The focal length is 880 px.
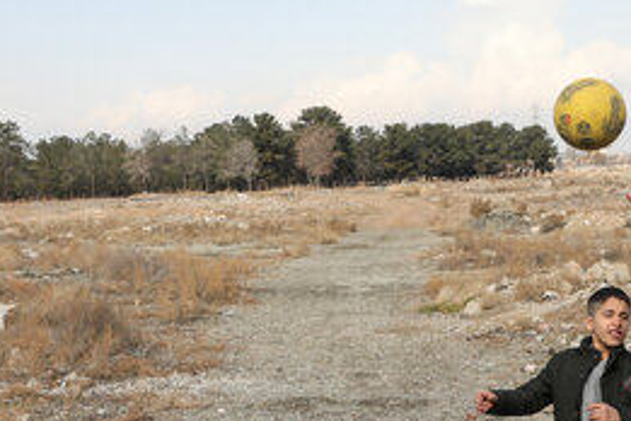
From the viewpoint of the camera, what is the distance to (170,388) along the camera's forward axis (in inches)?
405

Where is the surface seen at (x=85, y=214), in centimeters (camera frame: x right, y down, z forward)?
(-1256, 28, 4819)

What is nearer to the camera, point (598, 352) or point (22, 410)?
point (598, 352)

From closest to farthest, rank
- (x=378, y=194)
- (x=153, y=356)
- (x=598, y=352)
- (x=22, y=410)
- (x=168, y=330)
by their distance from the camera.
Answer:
1. (x=598, y=352)
2. (x=22, y=410)
3. (x=153, y=356)
4. (x=168, y=330)
5. (x=378, y=194)

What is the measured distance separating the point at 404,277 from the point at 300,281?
2.49 metres

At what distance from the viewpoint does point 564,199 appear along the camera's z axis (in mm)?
44532

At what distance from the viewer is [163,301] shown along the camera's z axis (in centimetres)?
1625

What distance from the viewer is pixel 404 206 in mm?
51453

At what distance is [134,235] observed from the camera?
3370cm

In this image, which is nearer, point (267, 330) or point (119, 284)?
point (267, 330)

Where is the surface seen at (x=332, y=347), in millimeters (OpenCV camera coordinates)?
(249, 2023, 12776)

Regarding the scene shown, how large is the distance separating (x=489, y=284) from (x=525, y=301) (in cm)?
177

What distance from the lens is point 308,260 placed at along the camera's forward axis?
25996 mm

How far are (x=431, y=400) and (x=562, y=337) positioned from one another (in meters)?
3.39

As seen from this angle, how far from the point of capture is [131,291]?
18.5 metres

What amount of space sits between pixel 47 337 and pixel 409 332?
17.9 feet

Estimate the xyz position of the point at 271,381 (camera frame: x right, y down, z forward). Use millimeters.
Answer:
(-534, 2101, 10628)

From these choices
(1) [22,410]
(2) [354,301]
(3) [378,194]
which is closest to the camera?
(1) [22,410]

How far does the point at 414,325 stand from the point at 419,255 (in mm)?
10805

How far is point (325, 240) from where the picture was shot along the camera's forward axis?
3141 centimetres

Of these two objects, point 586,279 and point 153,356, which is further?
point 586,279

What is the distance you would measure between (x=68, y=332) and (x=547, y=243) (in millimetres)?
13590

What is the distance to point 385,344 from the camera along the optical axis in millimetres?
12805
